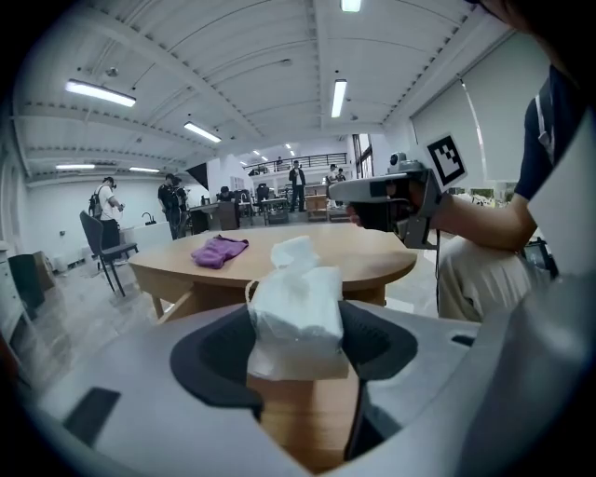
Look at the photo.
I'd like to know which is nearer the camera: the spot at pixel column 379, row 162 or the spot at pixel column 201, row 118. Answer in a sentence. Looking at the spot at pixel column 379, row 162 and the spot at pixel column 201, row 118, what sits nearer the lens is the spot at pixel column 201, row 118.
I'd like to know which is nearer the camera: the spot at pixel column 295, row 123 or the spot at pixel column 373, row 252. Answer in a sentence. Looking at the spot at pixel column 295, row 123 and the spot at pixel column 373, row 252, what sits nearer the lens is the spot at pixel column 373, row 252.
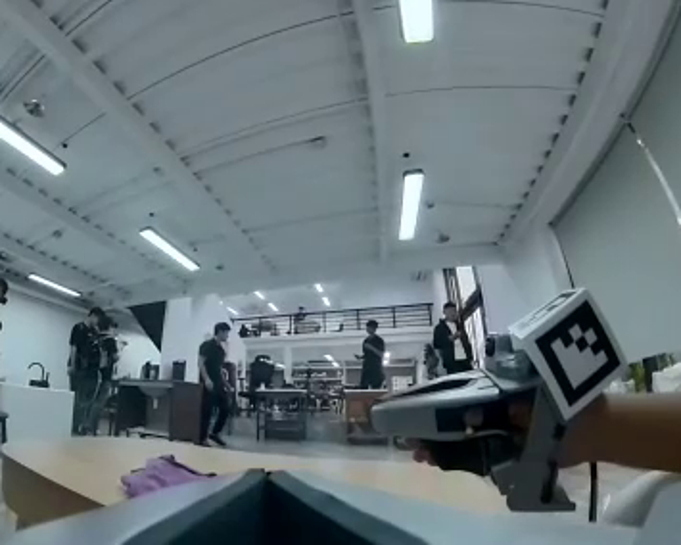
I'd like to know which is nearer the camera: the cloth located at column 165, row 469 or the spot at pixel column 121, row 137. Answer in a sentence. Looking at the cloth located at column 165, row 469 and the spot at pixel column 121, row 137, what sits nearer the lens is the cloth located at column 165, row 469.
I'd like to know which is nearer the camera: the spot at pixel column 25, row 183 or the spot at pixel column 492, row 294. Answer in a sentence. Looking at the spot at pixel column 25, row 183 and the spot at pixel column 492, row 294, what sits nearer the lens is the spot at pixel column 25, row 183.
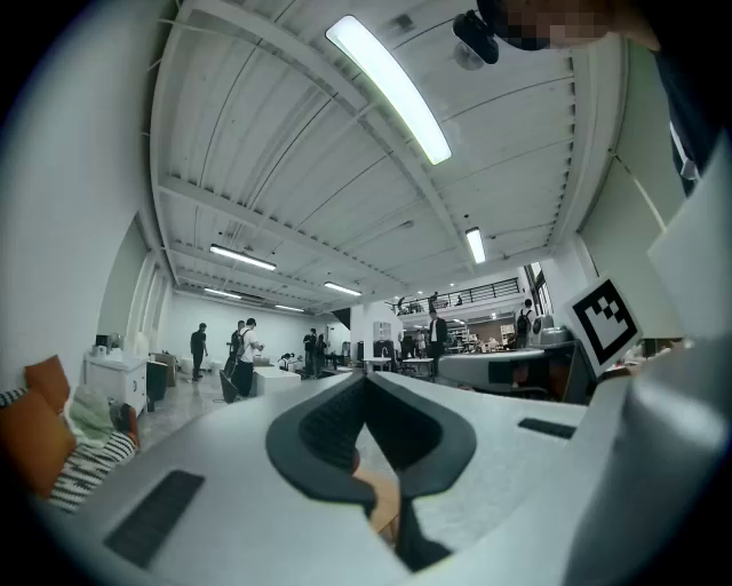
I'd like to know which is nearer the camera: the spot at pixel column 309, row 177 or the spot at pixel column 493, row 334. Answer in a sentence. Looking at the spot at pixel column 309, row 177 and the spot at pixel column 493, row 334, what sits nearer the lens is the spot at pixel column 309, row 177.
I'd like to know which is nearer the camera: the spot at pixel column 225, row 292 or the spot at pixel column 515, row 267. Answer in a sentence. Looking at the spot at pixel column 225, row 292 and the spot at pixel column 515, row 267, what sits nearer the lens is the spot at pixel column 515, row 267.
